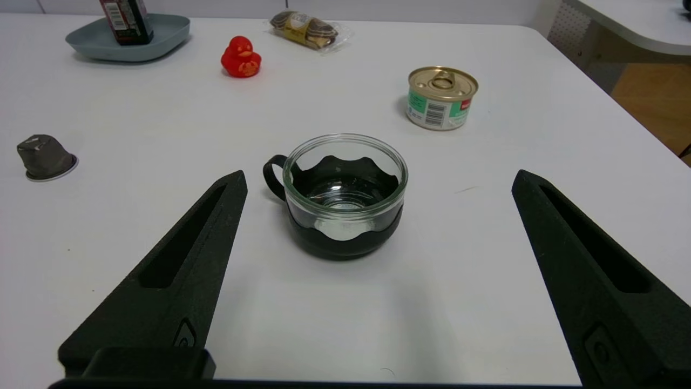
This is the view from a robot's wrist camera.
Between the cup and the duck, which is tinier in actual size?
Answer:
the duck
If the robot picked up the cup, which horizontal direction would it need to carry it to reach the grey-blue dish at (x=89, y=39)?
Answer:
left
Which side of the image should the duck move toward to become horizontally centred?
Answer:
right
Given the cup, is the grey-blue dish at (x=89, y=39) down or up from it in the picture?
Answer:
up
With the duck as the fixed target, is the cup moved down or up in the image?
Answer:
up
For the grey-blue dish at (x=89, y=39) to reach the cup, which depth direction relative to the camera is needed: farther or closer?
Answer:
closer
